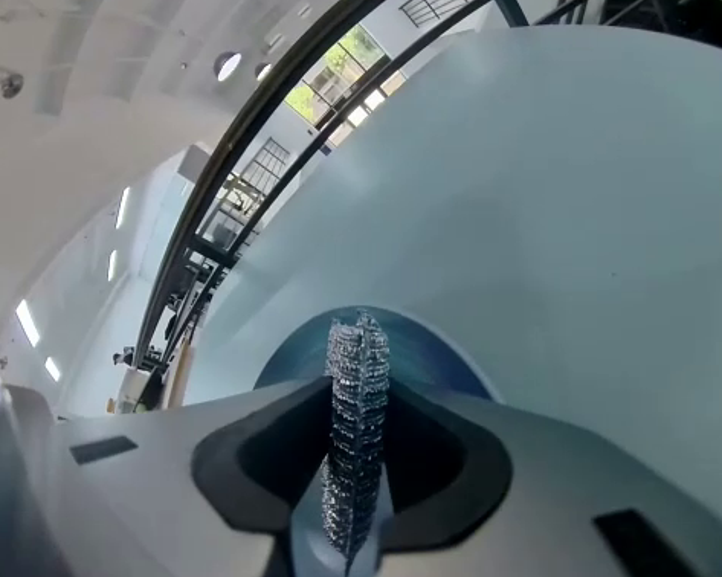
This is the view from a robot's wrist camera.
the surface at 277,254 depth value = 19.3 inches
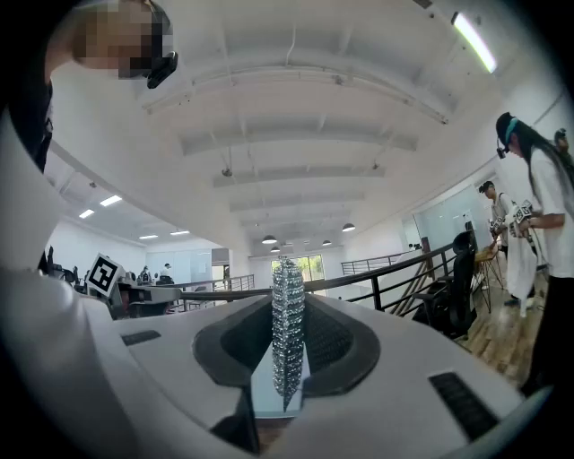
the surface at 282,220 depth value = 221.0 inches
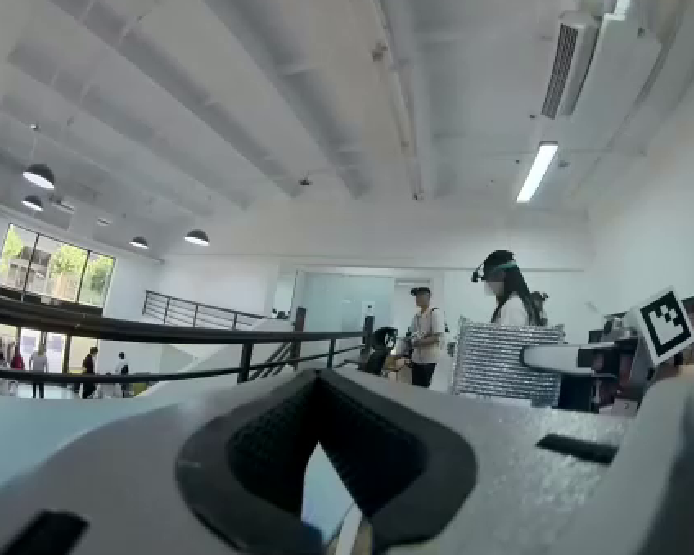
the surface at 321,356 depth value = 96.2 inches
